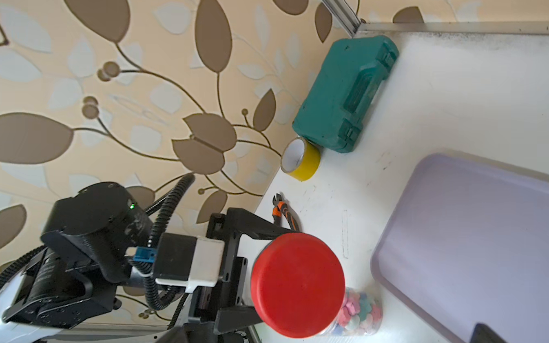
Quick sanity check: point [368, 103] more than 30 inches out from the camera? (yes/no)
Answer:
No
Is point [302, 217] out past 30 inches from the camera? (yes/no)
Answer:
No
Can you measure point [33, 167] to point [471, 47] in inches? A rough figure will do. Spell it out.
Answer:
Thirty-four inches
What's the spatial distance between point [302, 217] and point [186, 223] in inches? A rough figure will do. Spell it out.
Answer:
Fourteen inches
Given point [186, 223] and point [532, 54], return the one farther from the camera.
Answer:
Point [186, 223]
